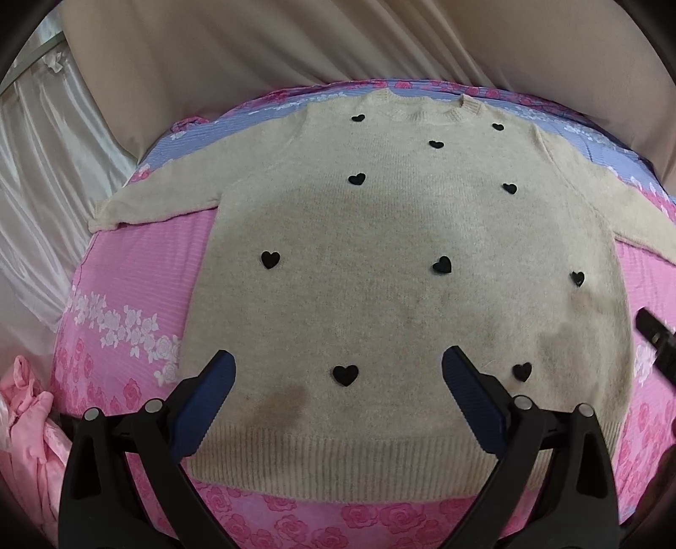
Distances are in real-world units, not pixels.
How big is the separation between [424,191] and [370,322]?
15.3cm

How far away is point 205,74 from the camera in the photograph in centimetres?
38.1

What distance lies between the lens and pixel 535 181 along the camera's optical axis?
247 millimetres

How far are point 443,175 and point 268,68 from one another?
43.5 centimetres

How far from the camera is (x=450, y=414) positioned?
6.53 inches

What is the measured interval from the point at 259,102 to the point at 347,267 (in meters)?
0.477

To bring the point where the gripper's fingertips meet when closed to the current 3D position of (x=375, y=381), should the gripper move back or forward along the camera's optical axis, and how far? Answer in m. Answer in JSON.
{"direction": "forward", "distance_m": 0.057}

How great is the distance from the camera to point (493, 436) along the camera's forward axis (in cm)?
6.2

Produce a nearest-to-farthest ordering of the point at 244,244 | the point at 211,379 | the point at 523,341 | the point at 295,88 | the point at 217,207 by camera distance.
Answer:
the point at 211,379 < the point at 523,341 < the point at 244,244 < the point at 217,207 < the point at 295,88

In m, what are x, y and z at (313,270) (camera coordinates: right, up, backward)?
(-0.024, 0.005, -0.237)

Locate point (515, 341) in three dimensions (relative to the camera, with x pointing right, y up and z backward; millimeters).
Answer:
(149, -56, -180)

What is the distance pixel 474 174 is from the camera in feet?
0.863

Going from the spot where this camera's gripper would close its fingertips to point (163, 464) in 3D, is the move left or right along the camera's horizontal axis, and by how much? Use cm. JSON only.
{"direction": "left", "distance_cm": 4.4}

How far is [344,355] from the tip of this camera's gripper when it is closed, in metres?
0.075

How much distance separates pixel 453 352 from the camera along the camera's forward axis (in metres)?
0.104

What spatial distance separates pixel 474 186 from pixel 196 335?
33.4cm

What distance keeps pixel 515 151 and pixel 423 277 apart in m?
0.252

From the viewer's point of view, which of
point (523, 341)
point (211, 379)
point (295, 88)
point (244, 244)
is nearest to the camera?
point (211, 379)

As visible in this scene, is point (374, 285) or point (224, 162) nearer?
point (374, 285)

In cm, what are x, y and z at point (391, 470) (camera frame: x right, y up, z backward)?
(3.9, -14.6, -15.3)

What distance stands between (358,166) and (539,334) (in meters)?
0.265

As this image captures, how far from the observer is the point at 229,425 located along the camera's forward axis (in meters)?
0.182

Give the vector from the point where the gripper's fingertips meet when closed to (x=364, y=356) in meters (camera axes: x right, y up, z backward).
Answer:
(0.020, -0.028, -0.067)

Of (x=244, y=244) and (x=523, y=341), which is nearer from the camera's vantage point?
(x=523, y=341)

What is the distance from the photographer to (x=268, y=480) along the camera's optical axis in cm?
15.7

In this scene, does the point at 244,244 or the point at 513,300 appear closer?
the point at 513,300

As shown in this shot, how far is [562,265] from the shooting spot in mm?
198
